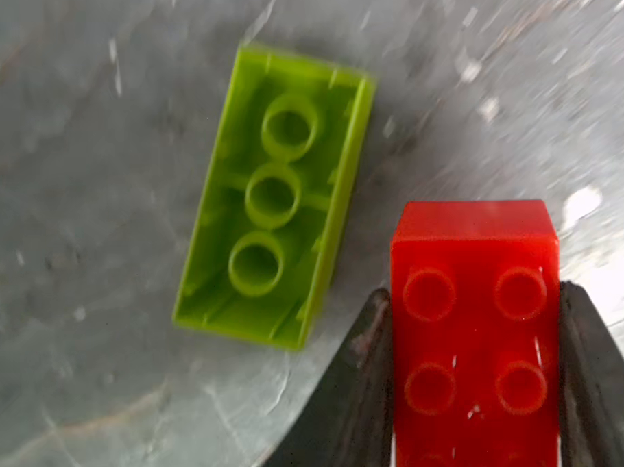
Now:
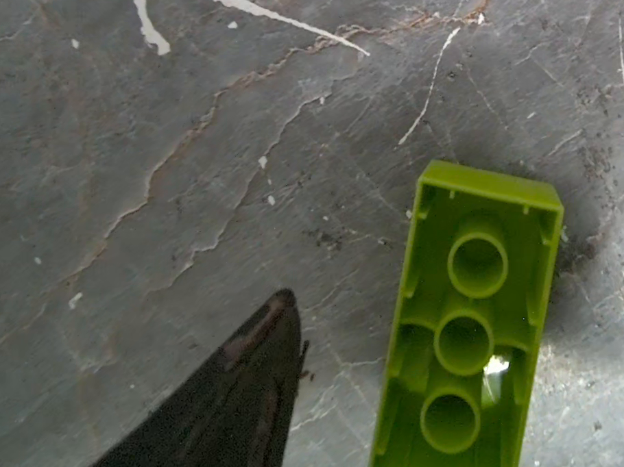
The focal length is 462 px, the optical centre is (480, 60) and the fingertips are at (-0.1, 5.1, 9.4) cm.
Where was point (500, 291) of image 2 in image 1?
[306, 155]
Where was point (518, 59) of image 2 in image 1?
out of view
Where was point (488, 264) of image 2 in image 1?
[297, 133]
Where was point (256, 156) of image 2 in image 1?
[108, 46]
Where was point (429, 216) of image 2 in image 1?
[246, 88]
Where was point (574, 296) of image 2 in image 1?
[395, 181]
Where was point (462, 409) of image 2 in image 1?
[267, 257]
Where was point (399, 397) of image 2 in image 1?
[209, 245]
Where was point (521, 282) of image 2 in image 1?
[325, 148]
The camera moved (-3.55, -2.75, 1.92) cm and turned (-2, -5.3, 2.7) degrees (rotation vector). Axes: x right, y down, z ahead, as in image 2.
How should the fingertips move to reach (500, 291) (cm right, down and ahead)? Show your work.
Match in image 1: (306, 155)
Lens distortion: small
Without the rotation = (306, 155) rotated by (2, 5.3, -2.7) degrees = (358, 143)
Parallax in y = 143 − 291 = -148 px
Pixels from centre = 143 − 60 = 83 px
Depth = (focal length × move down − pixels from centre × move ahead) ÷ parallax = (462 × (-2.75) − 83 × 1.92) ÷ (-148) = (-1270.5 − 159.36) ÷ (-148) = -1429.86 ÷ (-148) = 9.7 cm
Right of the camera ≈ 0.4 cm
Down from the camera ≈ 4.5 cm
From the fingertips = (right, down, depth) − fingertips = (0.4, 4.5, 9.7) − (-0.1, 5.1, 9.4) = (0.5, -0.6, 0.3) cm
Is that point where the fingertips would close? yes
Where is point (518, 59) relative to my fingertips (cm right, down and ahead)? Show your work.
Match in image 1: out of view, so can't triangulate
Depth ≈ 12.1 cm
Right of the camera = (x − centre x) × depth ÷ focal length = (518 − 480) × 12.1 ÷ 462 = 1.0 cm
Down from the camera = (y − centre y) × depth ÷ focal length = (59 − 60) × 12.1 ÷ 462 = 0.0 cm
From the fingertips = (right, down, depth) − fingertips = (1.0, 0.0, 12.1) − (-0.1, 5.1, 9.4) = (1.1, -5.1, 2.7) cm
Is that point where the fingertips would close? no
